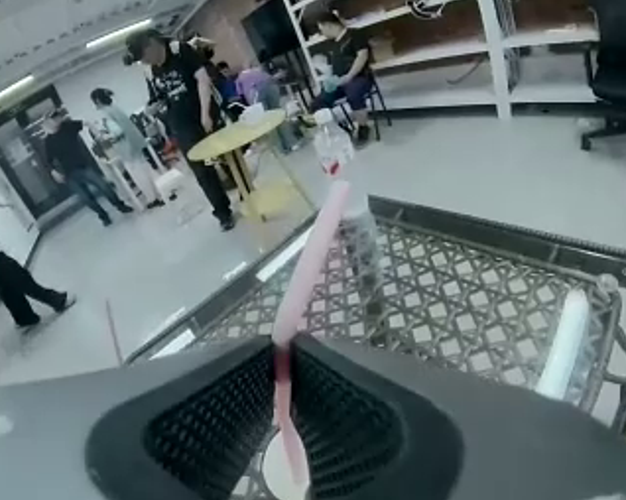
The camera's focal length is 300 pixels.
pixel <428, 331> camera distance - 1.3 feet.
pixel <426, 172> vs pixel <384, 4> farther - Pixel <384, 4>.
pixel <109, 264> observed depth - 8.3 feet.
range to pixel <95, 209> - 11.4 feet.
depth at pixel <229, 215> - 7.4 feet.
depth at pixel <380, 71> - 10.0 feet.
pixel <384, 4> distance from pixel <428, 331> - 10.9 feet.
